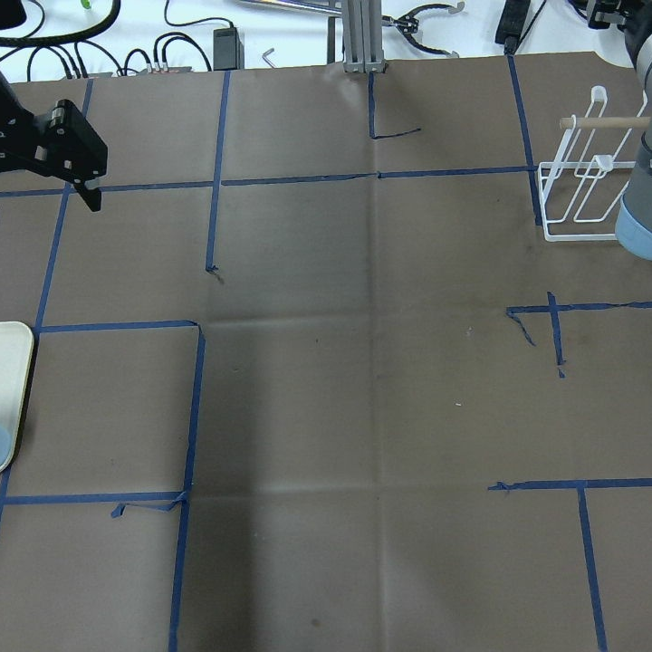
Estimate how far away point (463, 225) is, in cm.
93.9
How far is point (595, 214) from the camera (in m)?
0.930
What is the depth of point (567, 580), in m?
0.735
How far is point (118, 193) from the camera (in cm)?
99.5
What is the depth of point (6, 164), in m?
0.479
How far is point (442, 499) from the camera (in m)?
0.777
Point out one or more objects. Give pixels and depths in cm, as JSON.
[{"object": "aluminium frame post", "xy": [361, 19], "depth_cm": 97.0}, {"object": "black power adapter", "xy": [228, 50], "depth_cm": 120.5}]
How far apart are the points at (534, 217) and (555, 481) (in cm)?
38.5
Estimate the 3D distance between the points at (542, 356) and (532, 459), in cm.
14.1
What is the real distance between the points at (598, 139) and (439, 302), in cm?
38.1
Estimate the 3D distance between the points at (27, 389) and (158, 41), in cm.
71.4
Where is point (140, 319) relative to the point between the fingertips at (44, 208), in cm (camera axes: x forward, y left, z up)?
34.6, 3.6, -9.4
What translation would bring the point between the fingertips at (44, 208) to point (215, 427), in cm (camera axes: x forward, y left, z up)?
27.3, -8.7, -23.7
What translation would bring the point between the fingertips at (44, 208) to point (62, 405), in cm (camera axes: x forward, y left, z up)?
30.1, 12.7, -21.1
